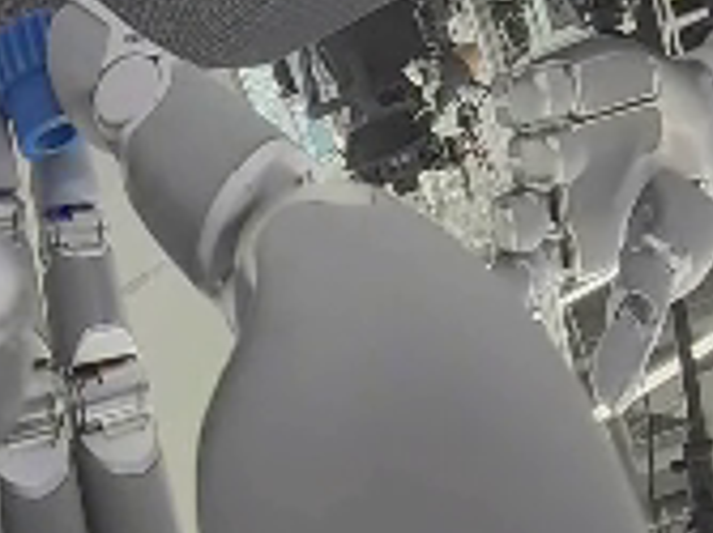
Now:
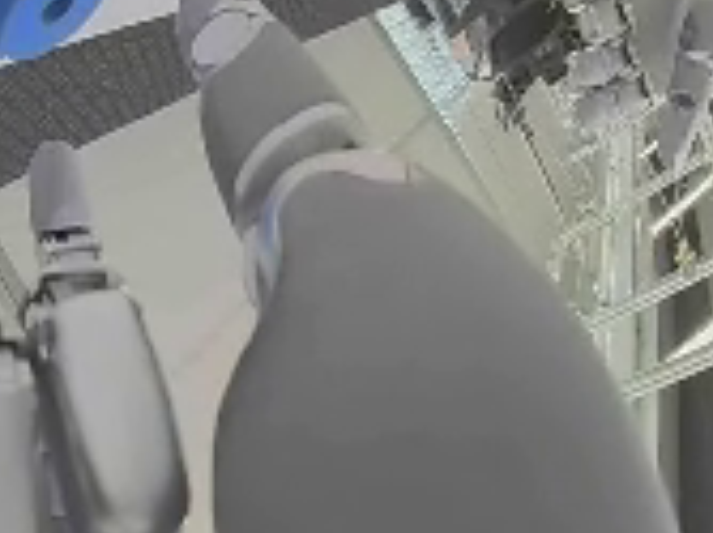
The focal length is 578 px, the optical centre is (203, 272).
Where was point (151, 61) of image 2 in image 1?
out of view
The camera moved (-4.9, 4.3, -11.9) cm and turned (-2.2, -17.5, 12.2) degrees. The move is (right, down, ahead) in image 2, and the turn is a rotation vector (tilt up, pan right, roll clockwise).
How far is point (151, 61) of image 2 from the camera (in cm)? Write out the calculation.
Same point in image 1: out of view, so can't triangulate
Depth ≈ 32.3 cm
